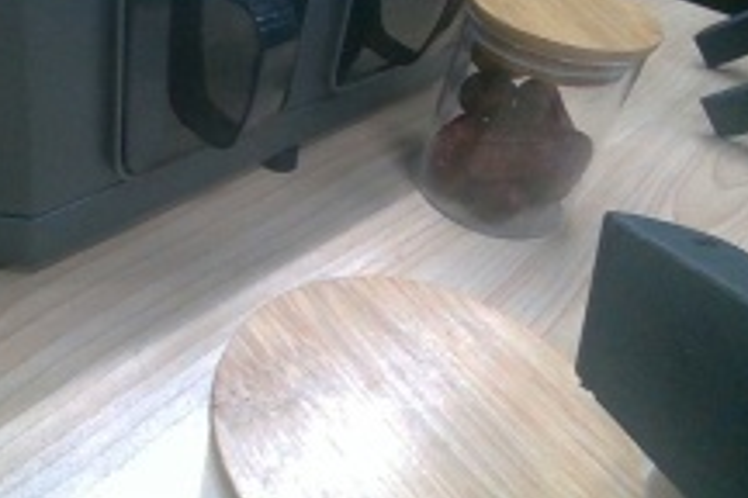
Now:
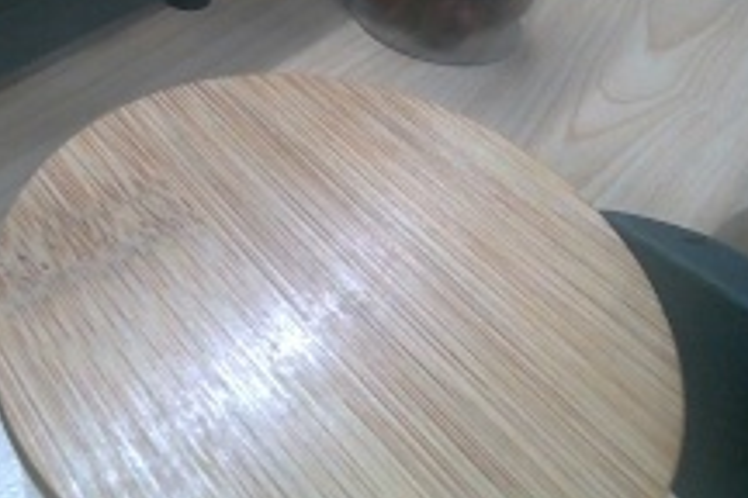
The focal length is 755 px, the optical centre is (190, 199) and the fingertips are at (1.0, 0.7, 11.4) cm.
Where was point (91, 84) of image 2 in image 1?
[200, 231]
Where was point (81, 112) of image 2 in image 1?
[191, 254]
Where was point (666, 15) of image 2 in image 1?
[691, 205]
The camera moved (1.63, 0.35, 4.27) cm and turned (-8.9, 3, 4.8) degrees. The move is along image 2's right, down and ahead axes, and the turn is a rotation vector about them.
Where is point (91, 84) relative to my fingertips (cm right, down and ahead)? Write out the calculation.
Match in image 1: (200, 231)
Lens distortion: small
With the camera's turn undone = (200, 231) rotated by (8.9, -3, -4.8) degrees = (158, 114)
Shift in x = 158 − 91 = 67 px
Pixels from centre = 158 − 190 = -32 px
Depth = (focal length × move right − pixels from centre × move ahead) / shift = (755 × 1.63 − (-32) × 4.27) / 67 = (1230.65 − (-136.64)) / 67 = 1367.29 / 67 = 20.4 cm
Right of the camera = (x − centre x) × depth / focal length = (91 − 190) × 20.4 / 755 = -2.7 cm
Down from the camera = (y − centre y) × depth / focal length = (84 − 199) × 20.4 / 755 = -3.1 cm
From the fingertips = (right, down, depth) − fingertips = (-2.7, -3.1, 20.4) − (1.0, 0.7, 11.4) = (-3.7, -3.8, 9.0) cm
Between the fingers? no
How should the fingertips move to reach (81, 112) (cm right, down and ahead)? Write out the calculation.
Match in image 1: (191, 254)
Lens distortion: small
With the camera's turn undone = (191, 254) rotated by (8.9, -3, -4.8) degrees = (151, 138)
Shift in x = 151 − 81 = 70 px
Pixels from centre = 151 − 190 = -39 px
Depth = (focal length × move right − pixels from centre × move ahead) / shift = (755 × 1.63 − (-39) × 4.27) / 70 = (1230.65 − (-166.53)) / 70 = 1397.18 / 70 = 20.0 cm
Right of the camera = (x − centre x) × depth / focal length = (81 − 190) × 20.0 / 755 = -2.9 cm
Down from the camera = (y − centre y) × depth / focal length = (112 − 199) × 20.0 / 755 = -2.3 cm
From the fingertips = (right, down, depth) − fingertips = (-2.9, -2.3, 20.0) − (1.0, 0.7, 11.4) = (-3.9, -3.0, 8.6) cm
Between the fingers? no
